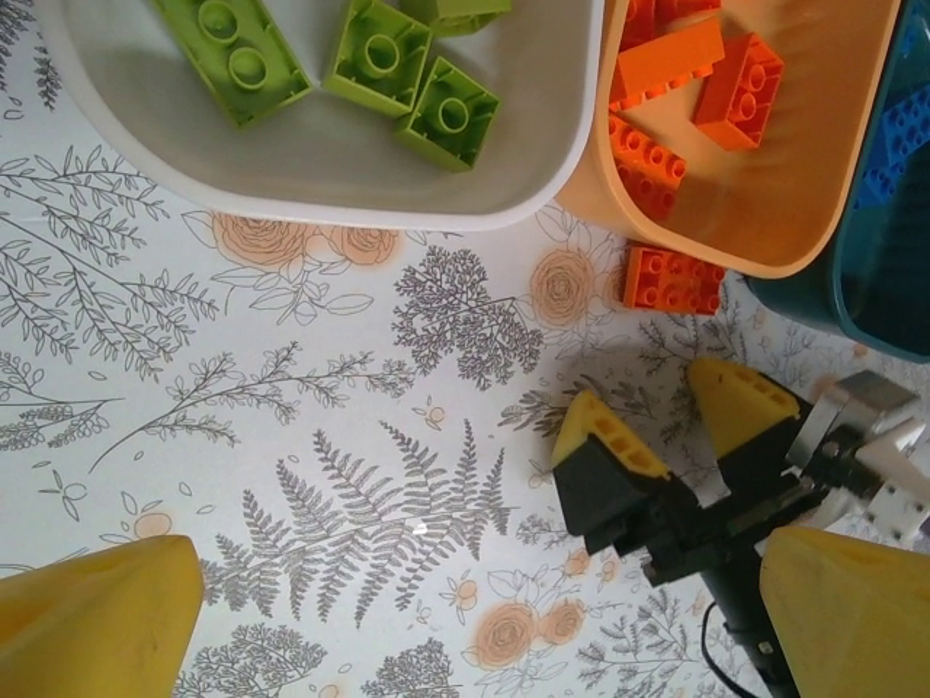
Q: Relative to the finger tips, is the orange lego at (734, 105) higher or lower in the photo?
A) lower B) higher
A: B
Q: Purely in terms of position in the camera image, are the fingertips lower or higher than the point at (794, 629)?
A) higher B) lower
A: A
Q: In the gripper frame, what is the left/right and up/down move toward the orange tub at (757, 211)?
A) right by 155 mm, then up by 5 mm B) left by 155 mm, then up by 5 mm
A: A
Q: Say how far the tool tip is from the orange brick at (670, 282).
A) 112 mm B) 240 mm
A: B
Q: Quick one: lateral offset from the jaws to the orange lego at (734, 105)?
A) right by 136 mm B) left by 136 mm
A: A
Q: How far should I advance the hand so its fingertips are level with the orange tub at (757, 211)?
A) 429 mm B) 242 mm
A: B
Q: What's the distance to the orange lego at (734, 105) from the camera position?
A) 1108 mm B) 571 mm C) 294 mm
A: C
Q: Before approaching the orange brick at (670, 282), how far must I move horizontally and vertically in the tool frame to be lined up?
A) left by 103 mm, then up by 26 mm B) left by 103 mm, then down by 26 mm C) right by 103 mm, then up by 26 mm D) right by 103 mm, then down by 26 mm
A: D
